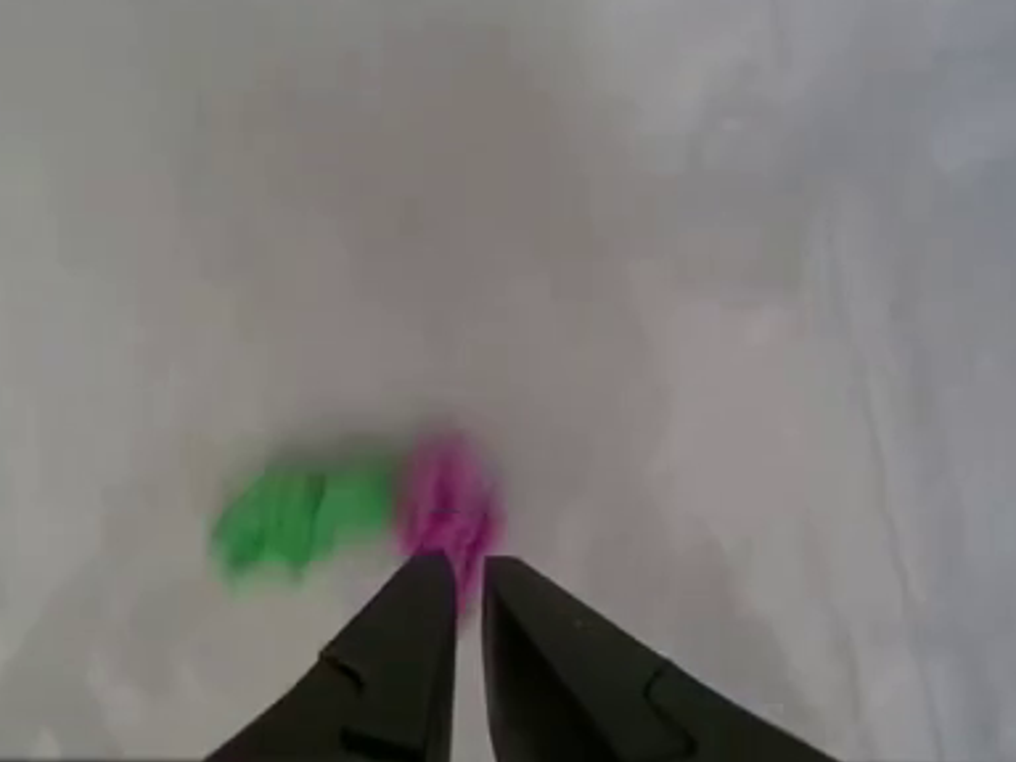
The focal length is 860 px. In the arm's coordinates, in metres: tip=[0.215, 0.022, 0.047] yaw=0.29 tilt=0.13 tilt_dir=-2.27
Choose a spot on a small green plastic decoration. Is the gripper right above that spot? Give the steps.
Small green plastic decoration: at (313, 506)
Spot straight below the gripper: (474, 451)
Gap right in the picture ≈ -0.027 m
Gap up in the picture ≈ -0.011 m
Picture right, in the arm's axes = (cos(yaw), sin(yaw)) = (cos(0.29), sin(0.29)) = (0.958, 0.286)
Picture up, in the arm's axes = (-sin(yaw), cos(yaw)) = (-0.286, 0.958)
Move = gap right × picture right + gap up × picture up = -0.027 × (0.958, 0.286) + (-0.011) × (-0.286, 0.958) = (-0.023, -0.018) m
Target = tip + move = (0.215, 0.022) + (-0.023, -0.018) = (0.192, 0.004) m
Length of the move = √((-0.023)² + (-0.018)²) = 0.029 m
Lined up (within 0.02 m)? 0.029 ≥ 0.02, so no
